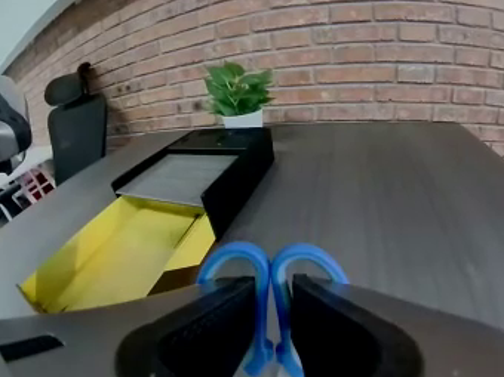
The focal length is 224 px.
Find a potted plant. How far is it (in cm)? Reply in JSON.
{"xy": [239, 95], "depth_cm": 50.1}
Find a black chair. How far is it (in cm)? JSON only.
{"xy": [77, 135], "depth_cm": 84.2}
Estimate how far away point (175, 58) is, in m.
0.738
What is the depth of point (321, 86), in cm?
66.4
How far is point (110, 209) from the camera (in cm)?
32.1
